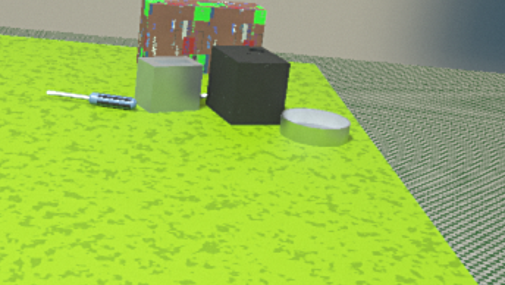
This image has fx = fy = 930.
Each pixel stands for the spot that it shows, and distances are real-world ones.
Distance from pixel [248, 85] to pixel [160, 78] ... 10 cm
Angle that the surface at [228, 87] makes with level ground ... 89°
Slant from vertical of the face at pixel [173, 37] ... 0°
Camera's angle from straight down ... 72°
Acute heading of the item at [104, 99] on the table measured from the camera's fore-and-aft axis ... 89°
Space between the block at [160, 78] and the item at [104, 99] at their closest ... 1 cm
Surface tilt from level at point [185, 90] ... 90°
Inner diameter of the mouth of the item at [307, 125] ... 7 cm
